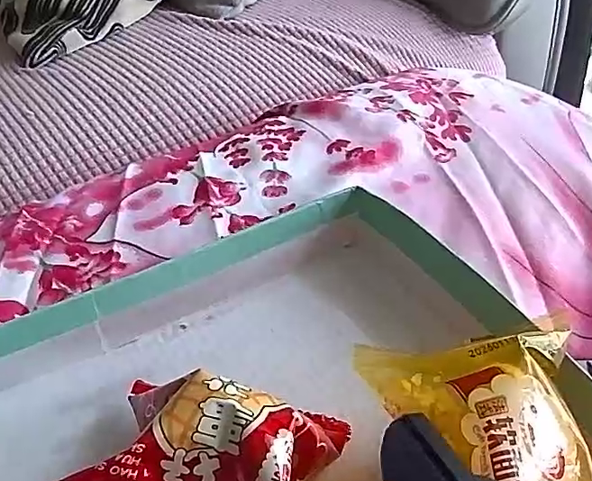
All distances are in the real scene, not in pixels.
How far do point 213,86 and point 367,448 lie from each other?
0.940 feet

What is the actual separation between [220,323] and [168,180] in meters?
0.107

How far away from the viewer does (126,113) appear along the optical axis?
356mm

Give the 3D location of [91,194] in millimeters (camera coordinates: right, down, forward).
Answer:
(-110, -26, 284)

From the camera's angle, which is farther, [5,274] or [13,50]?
[13,50]

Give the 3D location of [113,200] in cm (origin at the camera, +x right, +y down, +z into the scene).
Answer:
(-9.5, -2.1, 27.9)

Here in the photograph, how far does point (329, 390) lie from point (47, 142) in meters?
0.248

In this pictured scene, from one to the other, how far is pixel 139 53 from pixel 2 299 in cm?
25.5

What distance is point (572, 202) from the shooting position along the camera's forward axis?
280 millimetres

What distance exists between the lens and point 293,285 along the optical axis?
0.233 m

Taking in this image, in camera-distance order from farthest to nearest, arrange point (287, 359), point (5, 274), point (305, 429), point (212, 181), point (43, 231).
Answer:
1. point (212, 181)
2. point (43, 231)
3. point (5, 274)
4. point (287, 359)
5. point (305, 429)

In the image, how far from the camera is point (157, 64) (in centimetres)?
39.7

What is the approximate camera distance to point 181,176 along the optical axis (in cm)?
29.5

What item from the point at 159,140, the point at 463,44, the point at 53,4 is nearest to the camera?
the point at 159,140

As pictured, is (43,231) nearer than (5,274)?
No

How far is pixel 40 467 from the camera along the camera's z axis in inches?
6.41

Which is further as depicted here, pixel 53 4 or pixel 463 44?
pixel 463 44

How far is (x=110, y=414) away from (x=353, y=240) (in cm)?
12.6

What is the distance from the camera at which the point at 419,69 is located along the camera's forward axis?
42.4cm

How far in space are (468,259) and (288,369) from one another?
0.101 metres

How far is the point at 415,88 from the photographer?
38.0 cm

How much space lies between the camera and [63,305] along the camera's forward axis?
0.187 m

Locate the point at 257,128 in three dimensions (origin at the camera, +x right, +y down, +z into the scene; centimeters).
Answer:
(-2.3, -7.0, 34.3)
